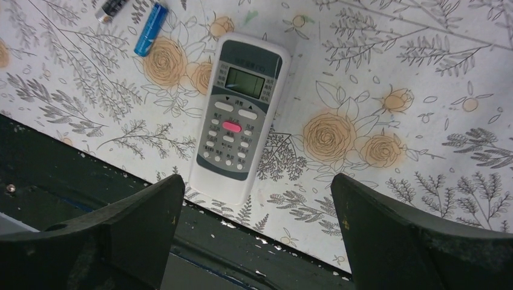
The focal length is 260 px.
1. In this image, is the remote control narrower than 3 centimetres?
no
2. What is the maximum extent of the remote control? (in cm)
13.1
